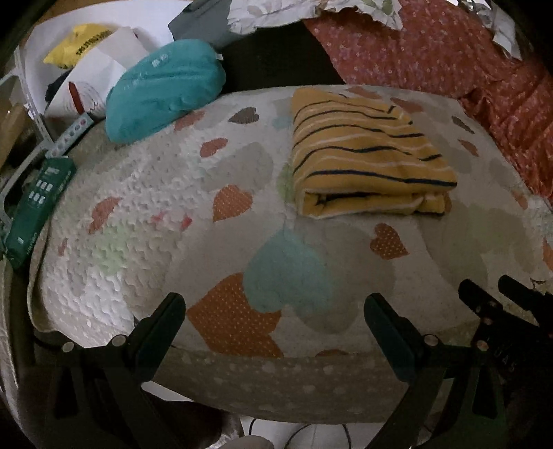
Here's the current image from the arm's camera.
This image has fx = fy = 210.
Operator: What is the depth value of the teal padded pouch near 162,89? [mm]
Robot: 394 mm
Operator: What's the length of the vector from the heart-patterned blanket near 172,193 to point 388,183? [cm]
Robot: 30.7 cm
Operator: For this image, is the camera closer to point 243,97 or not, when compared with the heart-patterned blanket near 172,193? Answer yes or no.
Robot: No
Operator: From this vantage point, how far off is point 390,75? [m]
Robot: 0.439 m
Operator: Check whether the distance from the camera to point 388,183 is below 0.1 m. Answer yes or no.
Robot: No
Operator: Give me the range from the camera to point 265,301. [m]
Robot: 0.195 m
